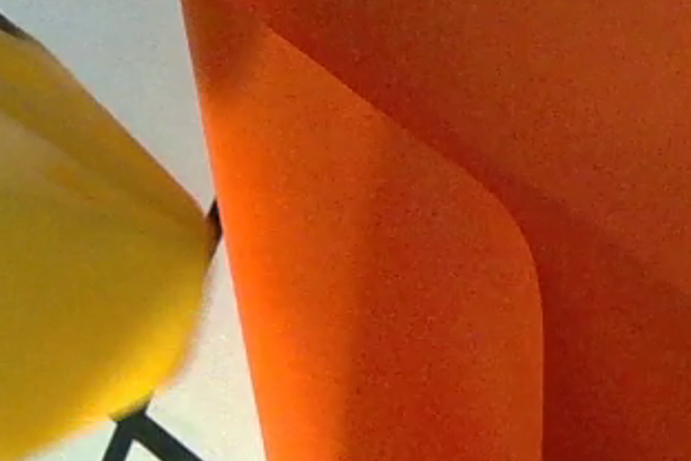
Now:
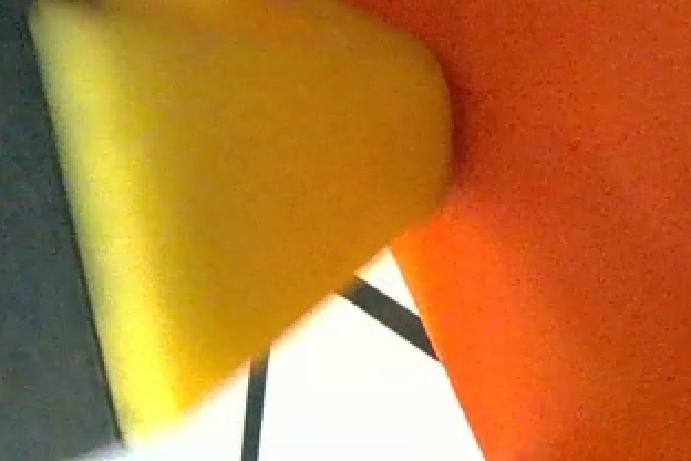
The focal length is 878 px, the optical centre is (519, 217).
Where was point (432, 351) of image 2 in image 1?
out of view
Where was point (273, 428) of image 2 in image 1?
out of view
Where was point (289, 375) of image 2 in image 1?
out of view
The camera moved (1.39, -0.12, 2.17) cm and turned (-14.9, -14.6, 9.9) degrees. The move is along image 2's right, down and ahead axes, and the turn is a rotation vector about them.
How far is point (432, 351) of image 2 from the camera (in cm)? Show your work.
Same point in image 1: out of view, so can't triangulate
Estimated depth: about 10.0 cm
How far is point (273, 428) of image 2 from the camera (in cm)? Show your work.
Same point in image 1: out of view, so can't triangulate
Estimated depth: about 12.5 cm
